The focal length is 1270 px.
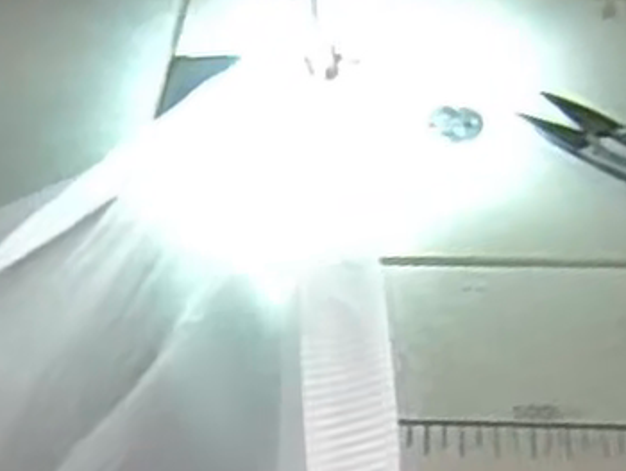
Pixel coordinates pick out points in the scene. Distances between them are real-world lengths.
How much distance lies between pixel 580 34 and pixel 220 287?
0.184 m

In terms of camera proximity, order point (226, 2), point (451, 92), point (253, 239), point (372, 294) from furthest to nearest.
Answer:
point (226, 2) > point (451, 92) > point (253, 239) > point (372, 294)

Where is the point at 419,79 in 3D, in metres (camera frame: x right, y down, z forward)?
(0.040, -0.058, 0.478)

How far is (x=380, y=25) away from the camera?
49.6 cm

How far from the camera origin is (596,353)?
1.243 feet

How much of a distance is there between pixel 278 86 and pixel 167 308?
11.3 centimetres

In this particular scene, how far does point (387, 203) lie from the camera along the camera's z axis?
443 mm

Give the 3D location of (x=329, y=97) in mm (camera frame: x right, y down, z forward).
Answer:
(6, -51, 471)

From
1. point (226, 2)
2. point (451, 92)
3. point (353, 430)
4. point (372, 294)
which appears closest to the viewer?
point (353, 430)

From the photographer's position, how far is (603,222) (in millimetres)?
426

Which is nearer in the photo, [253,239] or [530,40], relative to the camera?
[253,239]

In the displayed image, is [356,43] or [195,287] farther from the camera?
[356,43]

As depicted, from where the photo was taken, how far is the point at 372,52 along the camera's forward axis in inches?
19.08

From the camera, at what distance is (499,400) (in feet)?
1.216

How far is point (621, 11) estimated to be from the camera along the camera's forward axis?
1.637ft

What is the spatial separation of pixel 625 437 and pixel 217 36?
23.7cm

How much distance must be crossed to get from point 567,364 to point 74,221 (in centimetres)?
16.5

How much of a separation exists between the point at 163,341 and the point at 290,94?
0.123m

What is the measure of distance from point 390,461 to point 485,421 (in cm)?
3.4

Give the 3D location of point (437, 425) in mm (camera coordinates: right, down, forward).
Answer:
(36, 55, 366)

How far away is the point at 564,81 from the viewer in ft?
1.551

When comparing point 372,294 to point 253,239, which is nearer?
point 372,294

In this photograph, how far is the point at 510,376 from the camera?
37.6 cm
